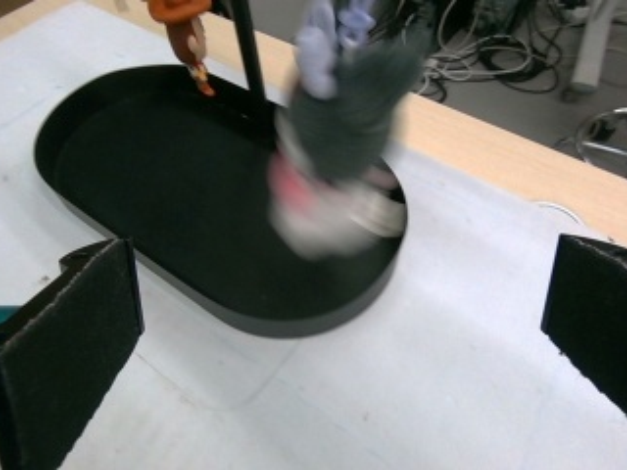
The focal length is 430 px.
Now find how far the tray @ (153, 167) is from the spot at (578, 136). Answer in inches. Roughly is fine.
42
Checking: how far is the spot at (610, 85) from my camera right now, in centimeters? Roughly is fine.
136
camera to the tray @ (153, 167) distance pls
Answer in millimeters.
335
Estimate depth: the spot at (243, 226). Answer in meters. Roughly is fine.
0.30
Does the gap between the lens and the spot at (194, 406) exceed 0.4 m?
no
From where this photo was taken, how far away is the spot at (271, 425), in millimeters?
228
